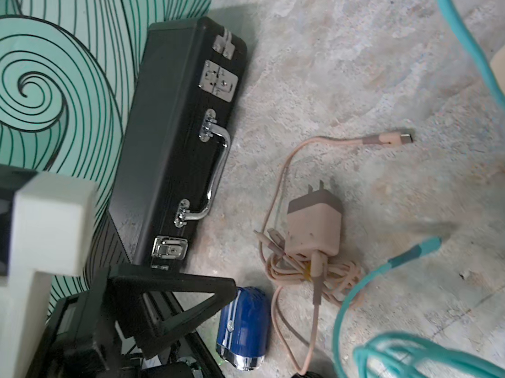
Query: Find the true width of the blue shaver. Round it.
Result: about 2 inches
